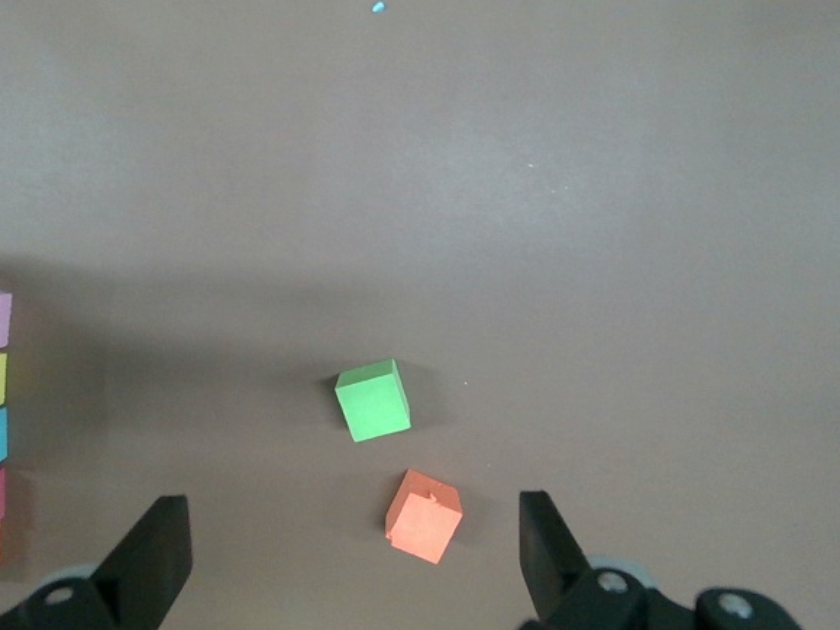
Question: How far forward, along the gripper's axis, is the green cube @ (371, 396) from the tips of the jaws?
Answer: 38.3 cm.

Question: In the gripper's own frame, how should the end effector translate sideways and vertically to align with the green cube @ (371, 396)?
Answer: You'd move 0.7 cm left and 8.3 cm down.

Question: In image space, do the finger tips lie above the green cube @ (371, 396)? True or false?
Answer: False.

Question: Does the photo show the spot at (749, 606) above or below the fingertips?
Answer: In the photo, the spot at (749, 606) is below the fingertips.

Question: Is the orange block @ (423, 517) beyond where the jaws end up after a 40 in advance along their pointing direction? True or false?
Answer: false

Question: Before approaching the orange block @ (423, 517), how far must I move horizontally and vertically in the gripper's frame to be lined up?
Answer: Shift 4.6 cm right and 21.2 cm down.

